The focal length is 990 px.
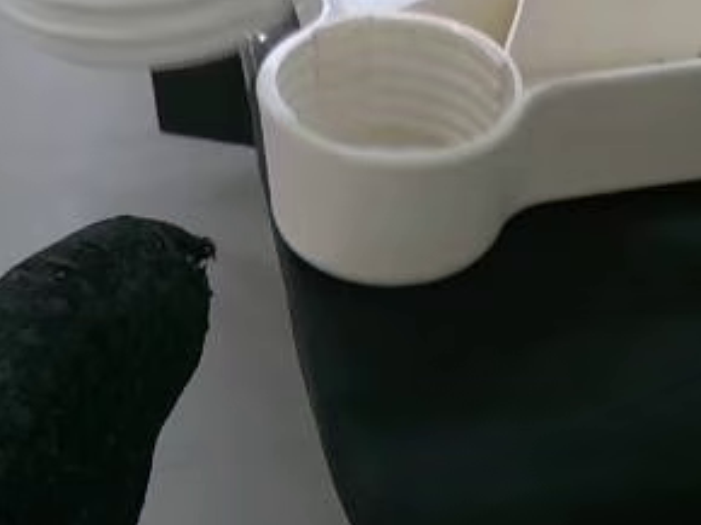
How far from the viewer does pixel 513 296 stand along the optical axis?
0.562 feet

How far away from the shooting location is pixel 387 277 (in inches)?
6.79

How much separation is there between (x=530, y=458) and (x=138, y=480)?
0.08m

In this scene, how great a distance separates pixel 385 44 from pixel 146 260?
0.09 m

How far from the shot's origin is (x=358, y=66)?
17.3 centimetres

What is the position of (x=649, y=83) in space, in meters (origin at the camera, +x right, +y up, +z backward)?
(0.051, 0.031, -0.162)

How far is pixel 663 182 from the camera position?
7.23 inches

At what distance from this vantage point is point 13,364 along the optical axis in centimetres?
7.2

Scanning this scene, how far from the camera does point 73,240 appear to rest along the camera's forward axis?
3.64 inches

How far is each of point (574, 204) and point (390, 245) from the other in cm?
4.0

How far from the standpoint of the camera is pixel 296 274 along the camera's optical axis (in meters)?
0.19

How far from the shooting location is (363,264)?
17.1cm

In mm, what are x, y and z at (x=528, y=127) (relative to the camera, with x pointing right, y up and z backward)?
(29, 23, -160)

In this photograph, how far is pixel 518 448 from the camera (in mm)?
154

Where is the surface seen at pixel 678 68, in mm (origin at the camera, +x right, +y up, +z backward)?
(56, 33, -162)
